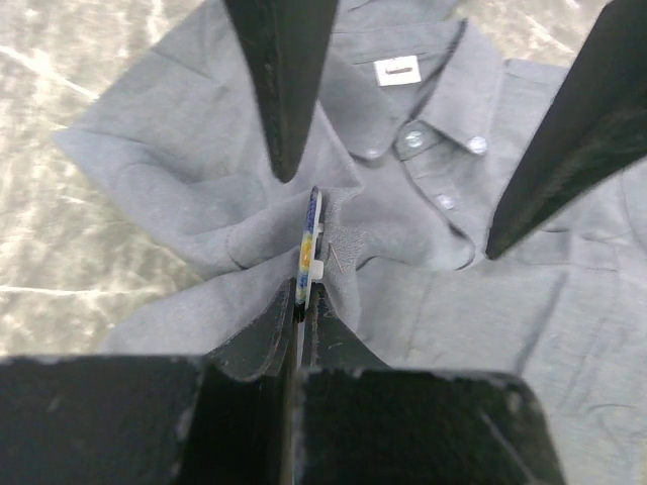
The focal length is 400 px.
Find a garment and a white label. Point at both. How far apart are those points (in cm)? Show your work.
Garment: at (411, 162), depth: about 28.4 cm
White label: at (394, 71), depth: about 30.5 cm
Gap across the image: about 7.6 cm
Depth gap = 30.5 - 28.4 = 2.1 cm
Straight-line distance = sqrt(gap across the image^2 + depth gap^2) = sqrt(7.6^2 + 2.1^2) = 7.9 cm
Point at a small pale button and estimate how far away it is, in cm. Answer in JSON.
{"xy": [477, 146], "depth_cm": 27.1}
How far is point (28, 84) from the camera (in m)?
0.290
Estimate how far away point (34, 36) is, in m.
0.299
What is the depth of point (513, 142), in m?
0.290
